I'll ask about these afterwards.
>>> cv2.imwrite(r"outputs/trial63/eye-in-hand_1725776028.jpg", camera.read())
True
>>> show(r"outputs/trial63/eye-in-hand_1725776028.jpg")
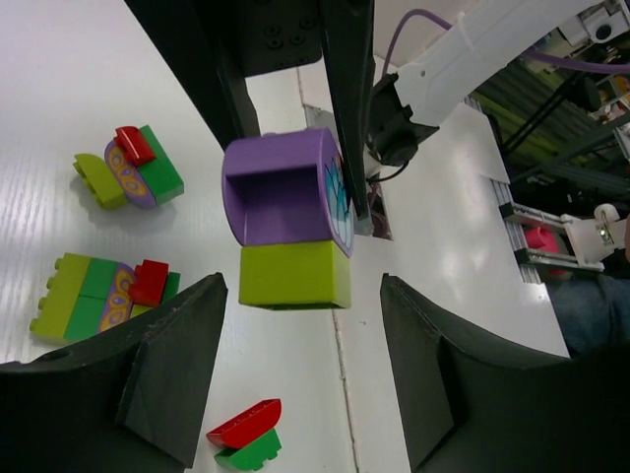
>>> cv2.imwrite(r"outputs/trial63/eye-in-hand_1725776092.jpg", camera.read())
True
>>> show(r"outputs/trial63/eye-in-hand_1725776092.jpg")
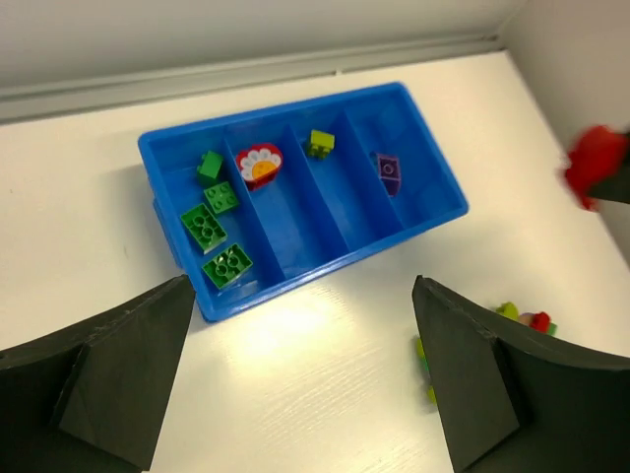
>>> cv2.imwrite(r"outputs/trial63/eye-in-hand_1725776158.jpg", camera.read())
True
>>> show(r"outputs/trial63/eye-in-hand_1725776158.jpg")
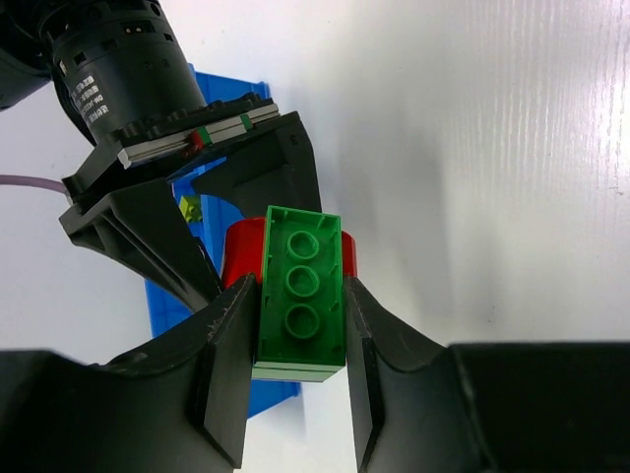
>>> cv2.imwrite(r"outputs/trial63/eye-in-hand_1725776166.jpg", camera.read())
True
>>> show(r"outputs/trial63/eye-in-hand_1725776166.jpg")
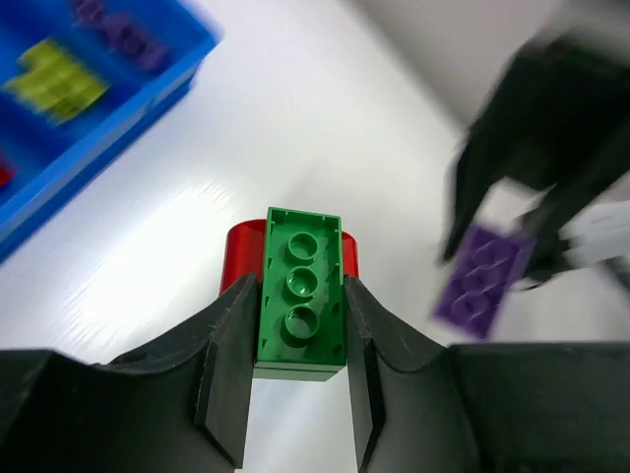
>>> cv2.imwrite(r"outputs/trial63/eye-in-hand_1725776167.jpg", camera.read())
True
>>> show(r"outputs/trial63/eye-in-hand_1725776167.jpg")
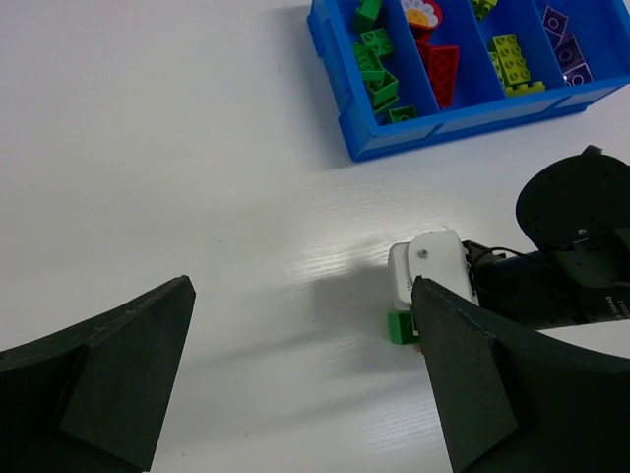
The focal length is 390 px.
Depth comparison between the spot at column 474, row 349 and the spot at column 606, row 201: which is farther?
The spot at column 606, row 201
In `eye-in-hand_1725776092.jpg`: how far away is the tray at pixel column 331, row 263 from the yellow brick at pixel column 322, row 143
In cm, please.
17.7 cm
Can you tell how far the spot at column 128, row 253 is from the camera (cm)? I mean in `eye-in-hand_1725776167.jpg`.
37.6 cm
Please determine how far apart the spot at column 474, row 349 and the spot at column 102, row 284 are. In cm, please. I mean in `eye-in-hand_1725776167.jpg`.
36.9 cm
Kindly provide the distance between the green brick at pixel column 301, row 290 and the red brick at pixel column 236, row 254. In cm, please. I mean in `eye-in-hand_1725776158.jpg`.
3.6 cm
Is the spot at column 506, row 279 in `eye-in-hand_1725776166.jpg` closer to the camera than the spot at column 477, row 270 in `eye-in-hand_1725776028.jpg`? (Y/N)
Y
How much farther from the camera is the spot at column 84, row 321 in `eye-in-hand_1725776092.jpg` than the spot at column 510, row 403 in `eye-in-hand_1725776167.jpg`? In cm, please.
2.4 cm
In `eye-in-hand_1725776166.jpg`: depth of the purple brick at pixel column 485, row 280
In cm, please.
20.4 cm
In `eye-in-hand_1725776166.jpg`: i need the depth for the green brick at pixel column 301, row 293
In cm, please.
14.5 cm
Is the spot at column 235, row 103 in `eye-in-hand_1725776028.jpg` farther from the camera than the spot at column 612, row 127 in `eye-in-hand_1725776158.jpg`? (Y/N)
N
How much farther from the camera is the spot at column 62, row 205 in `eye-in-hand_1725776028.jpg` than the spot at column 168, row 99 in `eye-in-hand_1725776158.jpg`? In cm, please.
15.8 cm
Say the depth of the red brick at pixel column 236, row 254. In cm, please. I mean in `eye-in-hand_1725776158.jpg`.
16.4 cm
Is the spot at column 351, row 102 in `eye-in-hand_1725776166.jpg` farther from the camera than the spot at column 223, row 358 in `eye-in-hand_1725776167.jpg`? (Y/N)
Y
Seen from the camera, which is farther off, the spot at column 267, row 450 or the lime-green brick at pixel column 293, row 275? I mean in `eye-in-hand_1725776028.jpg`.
The spot at column 267, row 450
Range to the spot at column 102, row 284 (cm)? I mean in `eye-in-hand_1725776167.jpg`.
36.7 cm
